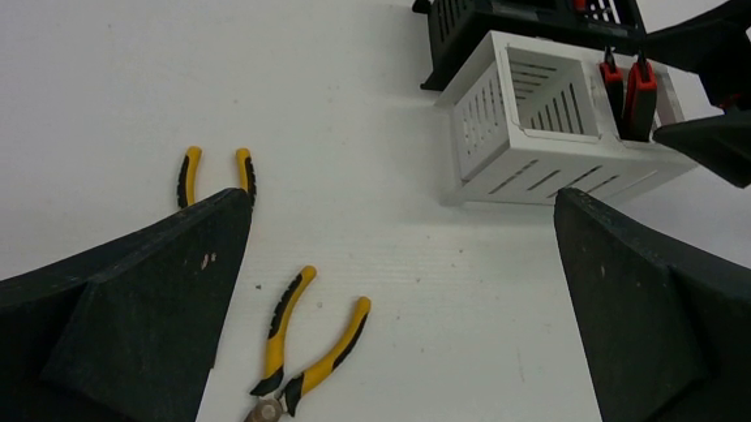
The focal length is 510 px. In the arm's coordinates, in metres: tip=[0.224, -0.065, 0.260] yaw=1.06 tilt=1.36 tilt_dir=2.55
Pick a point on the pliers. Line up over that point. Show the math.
Pliers: pixel (277, 401)
Where the gripper would land: (290, 316)
Offset right in the image ≈ -0.003 m
Offset up in the image ≈ -0.057 m
Image right, in the arm's axes = (cos(yaw), sin(yaw)) = (cos(1.06), sin(1.06)) = (0.489, 0.872)
Image up, in the arm's axes = (-sin(yaw), cos(yaw)) = (-0.872, 0.489)
Move = offset right × image right + offset up × image up = -0.003 × (0.489, 0.872) + (-0.057) × (-0.872, 0.489) = (0.048, -0.030) m
Target = tip + move = (0.224, -0.065) + (0.048, -0.030) = (0.272, -0.095) m
Length of the move = √(0.048² + (-0.030)²) = 0.057 m
Lined up to begin with (within 0.02 m)? 0.057 ≥ 0.02, so no
